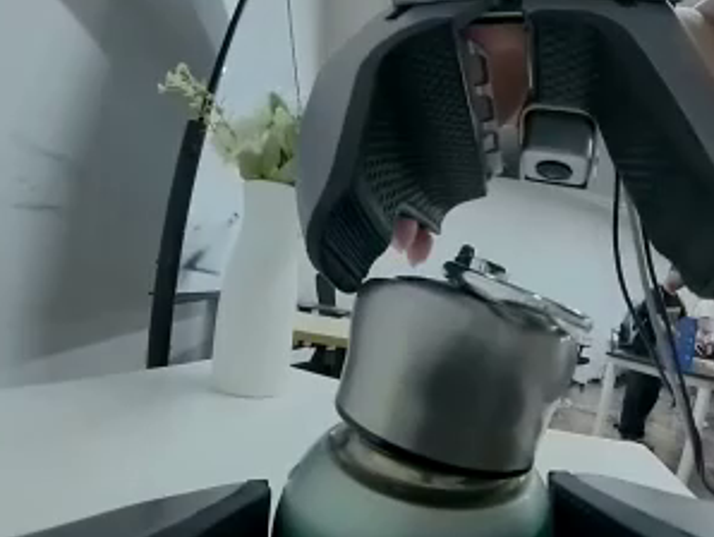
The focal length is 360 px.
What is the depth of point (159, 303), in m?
0.578
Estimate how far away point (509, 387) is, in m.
0.076
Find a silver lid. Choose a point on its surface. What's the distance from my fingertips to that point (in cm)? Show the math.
Where the fingertips would meet: at (432, 463), depth ~ 11.0 cm
Silver lid: at (456, 370), depth ~ 7.5 cm
Ahead = object depth - fingertip depth = 7.5 - 11.0 = -3.5 cm
Right of the fingertips ~ 0.2 cm
Down from the fingertips ~ -3.8 cm
Total distance = sqrt(ahead**2 + right**2 + down**2) = sqrt((-3.5)**2 + 0.2**2 + (-3.8)**2) = 5.2 cm
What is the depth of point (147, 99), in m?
0.788
